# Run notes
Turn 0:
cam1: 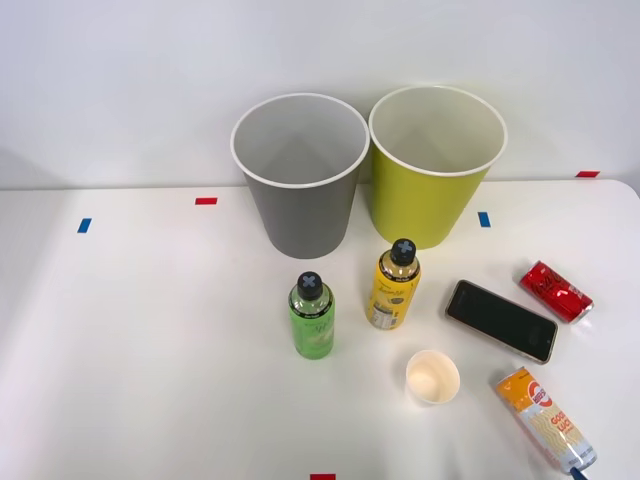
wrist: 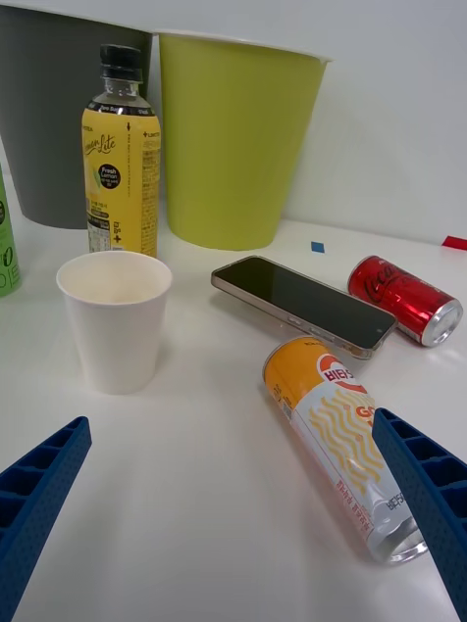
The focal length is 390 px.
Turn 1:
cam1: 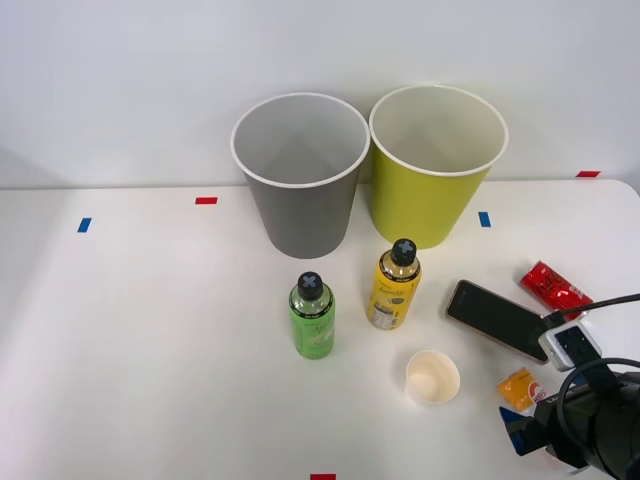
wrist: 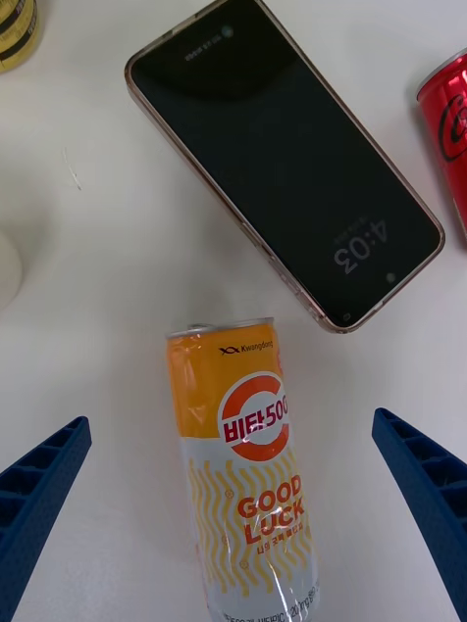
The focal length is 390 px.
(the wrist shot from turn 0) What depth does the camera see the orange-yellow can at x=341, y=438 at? Roughly 0.206m from the viewpoint.
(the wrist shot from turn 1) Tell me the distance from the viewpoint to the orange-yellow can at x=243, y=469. Around 0.154m.
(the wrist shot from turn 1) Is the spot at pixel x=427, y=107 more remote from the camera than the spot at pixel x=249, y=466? Yes.
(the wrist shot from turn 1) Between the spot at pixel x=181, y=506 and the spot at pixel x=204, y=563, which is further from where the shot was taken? The spot at pixel x=181, y=506, it's more distant.
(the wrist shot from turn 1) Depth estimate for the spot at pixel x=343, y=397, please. Close to 0.218m.
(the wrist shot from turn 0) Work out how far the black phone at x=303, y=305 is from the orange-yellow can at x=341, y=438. The distance is about 0.148m.
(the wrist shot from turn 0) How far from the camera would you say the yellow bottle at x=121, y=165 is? Its depth is about 0.305m.
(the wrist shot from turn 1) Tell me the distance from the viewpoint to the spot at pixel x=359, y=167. Approximately 0.185m.
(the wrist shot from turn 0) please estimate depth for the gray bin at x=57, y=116 It's 0.413m away.
